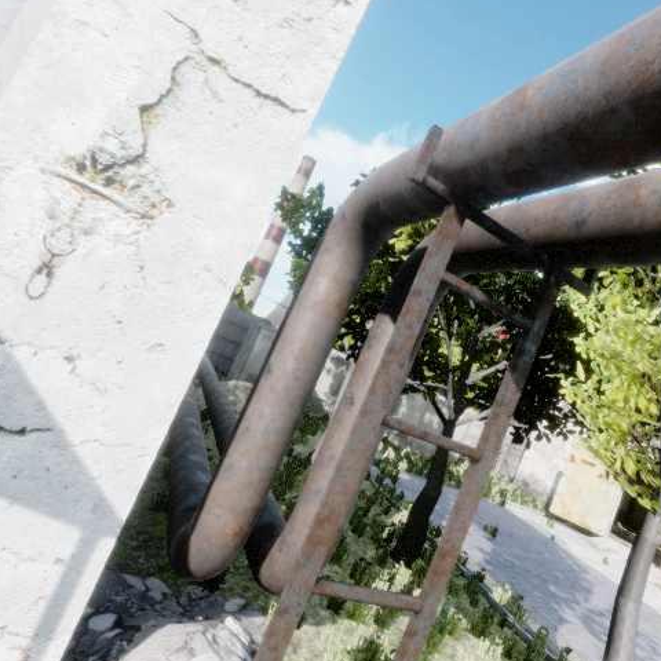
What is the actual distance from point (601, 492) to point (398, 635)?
65.1 ft

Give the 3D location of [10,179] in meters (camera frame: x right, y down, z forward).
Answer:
(-2.12, -1.01, 3.12)

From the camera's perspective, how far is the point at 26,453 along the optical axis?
10.9 ft

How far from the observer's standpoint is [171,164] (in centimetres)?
341

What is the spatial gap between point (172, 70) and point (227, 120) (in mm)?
492

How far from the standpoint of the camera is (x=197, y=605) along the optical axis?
19.0 ft

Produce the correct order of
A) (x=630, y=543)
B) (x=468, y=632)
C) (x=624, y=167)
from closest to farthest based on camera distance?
(x=624, y=167) < (x=468, y=632) < (x=630, y=543)

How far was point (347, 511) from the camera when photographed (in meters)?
4.70

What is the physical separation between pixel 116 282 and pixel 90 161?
2.84ft

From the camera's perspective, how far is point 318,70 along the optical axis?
3.69 meters

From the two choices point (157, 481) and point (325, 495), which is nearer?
point (325, 495)

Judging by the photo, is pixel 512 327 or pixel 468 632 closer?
pixel 468 632

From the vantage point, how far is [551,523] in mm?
20357

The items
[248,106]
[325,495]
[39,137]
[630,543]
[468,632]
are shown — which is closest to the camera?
[325,495]

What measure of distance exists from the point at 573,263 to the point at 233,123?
281cm

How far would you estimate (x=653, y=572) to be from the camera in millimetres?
18359

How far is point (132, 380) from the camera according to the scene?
3488 mm

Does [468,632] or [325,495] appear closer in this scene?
[325,495]

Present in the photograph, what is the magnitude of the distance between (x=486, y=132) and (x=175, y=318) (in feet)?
8.46

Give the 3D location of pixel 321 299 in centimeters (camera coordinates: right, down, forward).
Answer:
(-7, -31, 435)

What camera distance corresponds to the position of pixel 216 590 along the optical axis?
20.1 ft

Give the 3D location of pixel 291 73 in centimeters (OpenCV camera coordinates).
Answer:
(-31, -212, 362)

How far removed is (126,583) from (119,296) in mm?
4121
